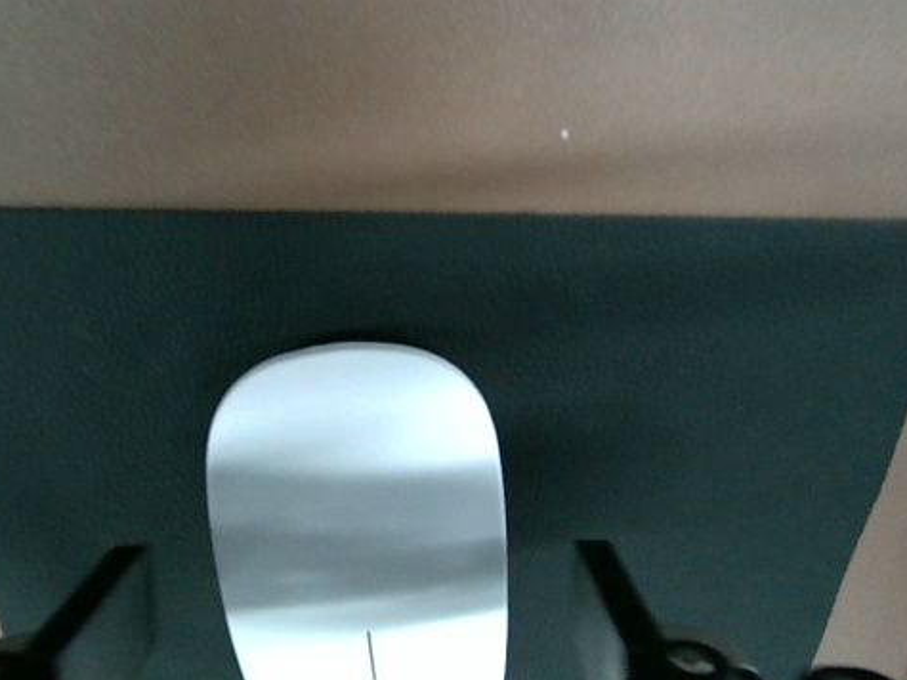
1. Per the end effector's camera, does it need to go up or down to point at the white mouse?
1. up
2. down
1
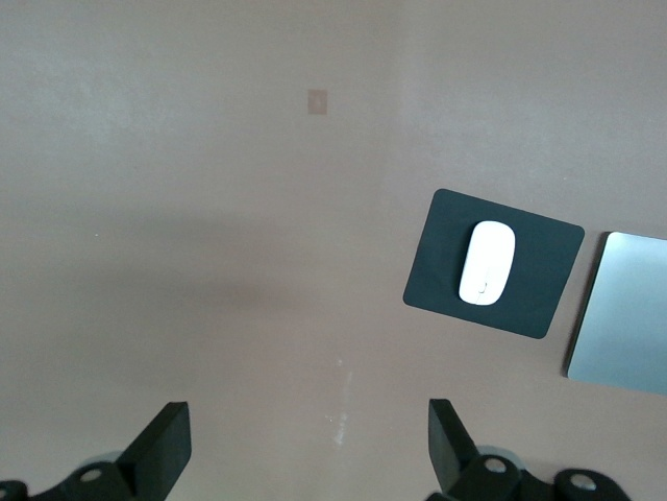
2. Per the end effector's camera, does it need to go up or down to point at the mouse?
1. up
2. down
1
